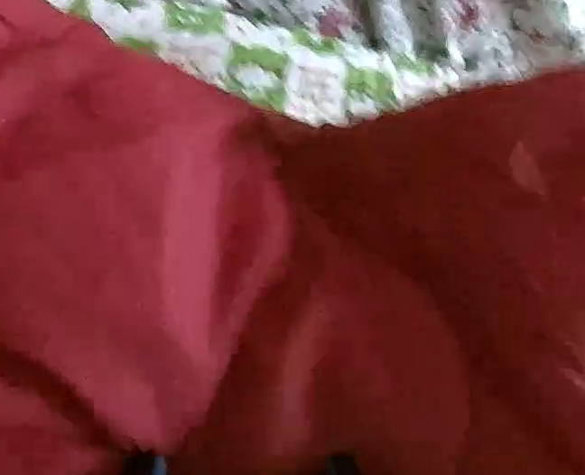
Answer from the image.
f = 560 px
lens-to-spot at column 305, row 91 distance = 335 mm.
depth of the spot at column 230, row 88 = 317 mm.
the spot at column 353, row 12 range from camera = 348 mm.
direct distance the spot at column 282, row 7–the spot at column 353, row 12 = 49 mm.
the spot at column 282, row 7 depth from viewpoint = 333 mm.
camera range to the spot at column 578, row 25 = 376 mm.
